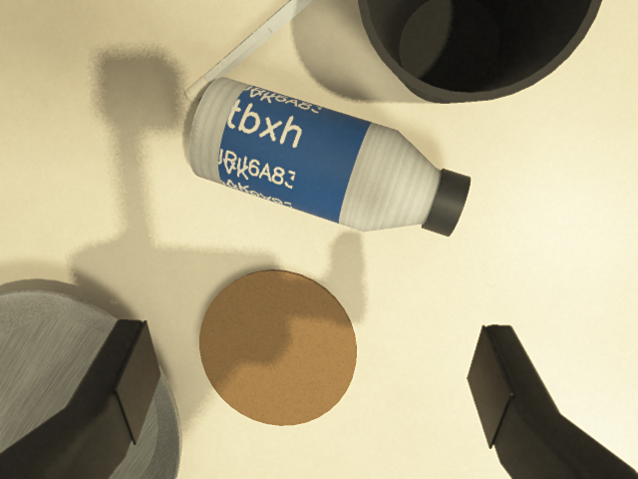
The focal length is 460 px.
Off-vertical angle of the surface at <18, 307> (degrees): 61
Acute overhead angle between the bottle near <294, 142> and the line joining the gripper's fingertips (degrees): 17
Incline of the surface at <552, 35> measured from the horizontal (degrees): 82
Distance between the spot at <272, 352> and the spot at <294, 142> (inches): 5.0
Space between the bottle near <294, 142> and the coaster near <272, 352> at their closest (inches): 1.6
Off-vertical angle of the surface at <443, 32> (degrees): 90
